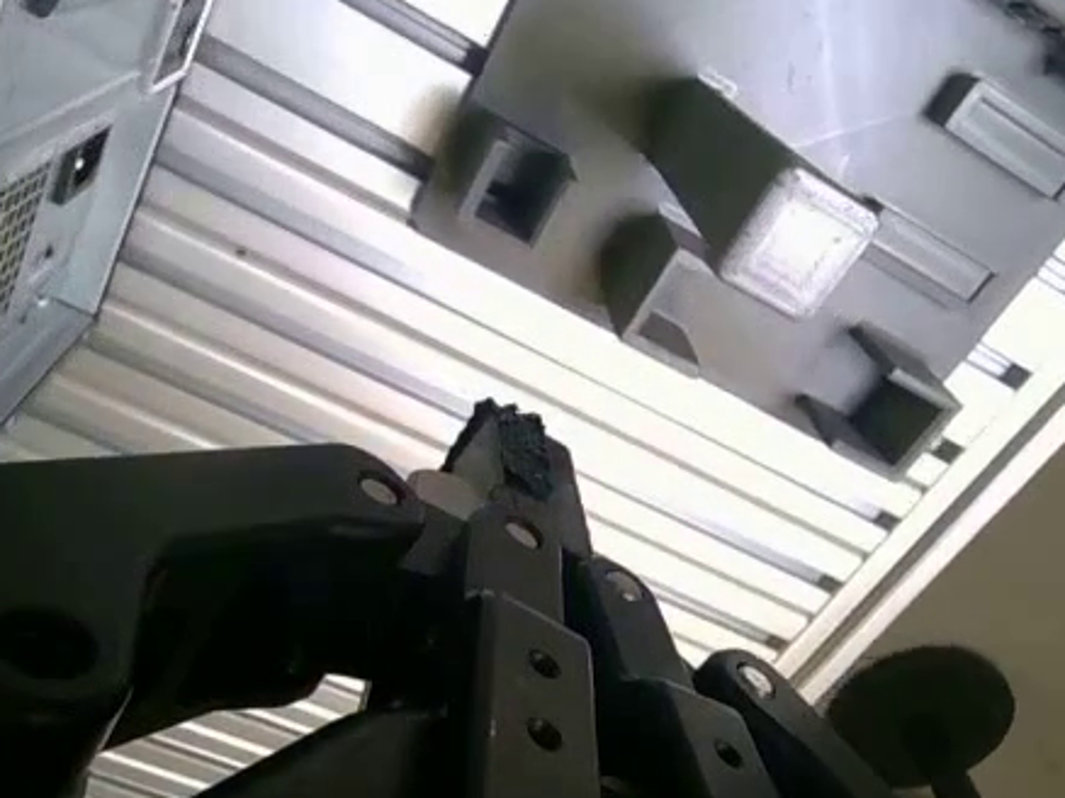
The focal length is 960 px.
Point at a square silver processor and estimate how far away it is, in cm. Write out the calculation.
Position in the image: (806, 237)
Endpoints: (761, 300), (837, 190)
Span in pixels = sqrt((837 - 761)^2 + (300 - 190)^2) = 134 px
True span: about 2.8 cm
Distance = focal length * true span / span in pixels = 960 * 2.8 / 134 = 20.1 cm
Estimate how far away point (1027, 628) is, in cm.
152.2
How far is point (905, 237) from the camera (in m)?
0.343
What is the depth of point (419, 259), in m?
0.358
